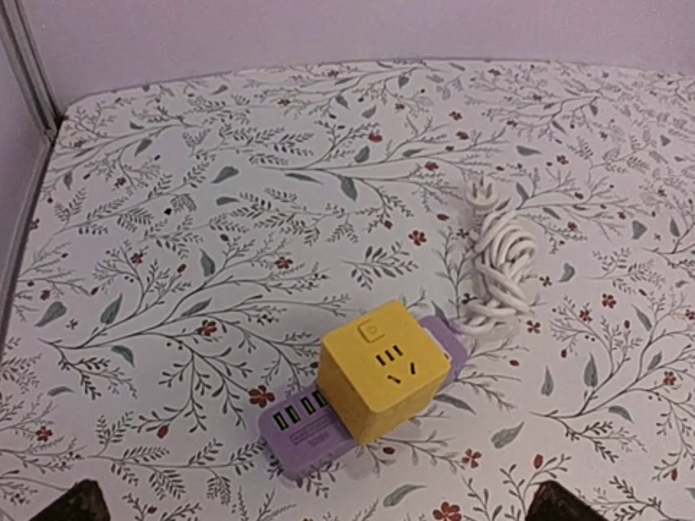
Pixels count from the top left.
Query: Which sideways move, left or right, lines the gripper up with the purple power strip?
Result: Left
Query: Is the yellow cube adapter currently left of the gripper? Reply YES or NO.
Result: NO
